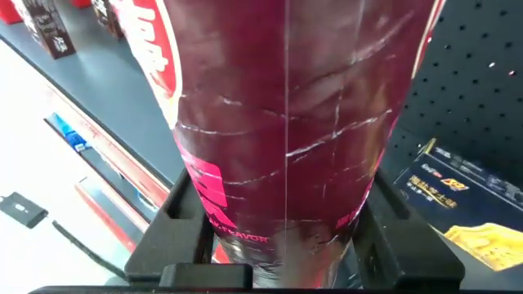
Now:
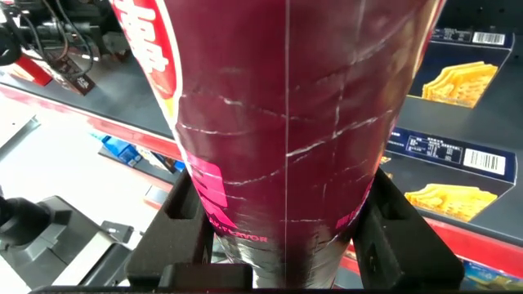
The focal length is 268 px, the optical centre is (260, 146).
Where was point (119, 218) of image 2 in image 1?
[36, 199]
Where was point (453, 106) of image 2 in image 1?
[476, 259]
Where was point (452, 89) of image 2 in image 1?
[484, 243]
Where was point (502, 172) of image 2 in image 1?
out of view
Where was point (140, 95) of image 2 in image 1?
[124, 89]
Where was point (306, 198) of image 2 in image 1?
on the gripper
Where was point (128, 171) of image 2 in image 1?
[71, 155]
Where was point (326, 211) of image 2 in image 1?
on the gripper
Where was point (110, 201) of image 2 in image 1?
[34, 172]
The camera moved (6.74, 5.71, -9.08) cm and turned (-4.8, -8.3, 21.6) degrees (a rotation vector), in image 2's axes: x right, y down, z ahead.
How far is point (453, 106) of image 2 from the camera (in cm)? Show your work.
Match in image 1: (476, 259)
Lens distortion: small
With the camera's turn undone = (476, 259) rotated by (4.8, 8.3, -21.6) degrees = (571, 144)
Shift in x = 571 - 453 = 118 px
Pixels from centre = 571 - 260 = 311 px
Depth = (focal length · move right - pixels from centre · move ahead) / shift = (268 · 6.74 - 311 · (-9.08)) / 118 = (1806.32 - (-2823.88)) / 118 = 4630.2 / 118 = 39.2 cm
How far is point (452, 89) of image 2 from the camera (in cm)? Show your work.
Match in image 1: (484, 243)
Lens distortion: small
With the camera's turn undone = (484, 243) rotated by (4.8, 8.3, -21.6) degrees = (575, 123)
Shift in x = 575 - 452 = 123 px
Pixels from centre = 575 - 260 = 315 px
Depth = (focal length · move right - pixels from centre · move ahead) / shift = (268 · 6.74 - 315 · (-9.08)) / 123 = (1806.32 - (-2860.2)) / 123 = 4666.52 / 123 = 37.9 cm
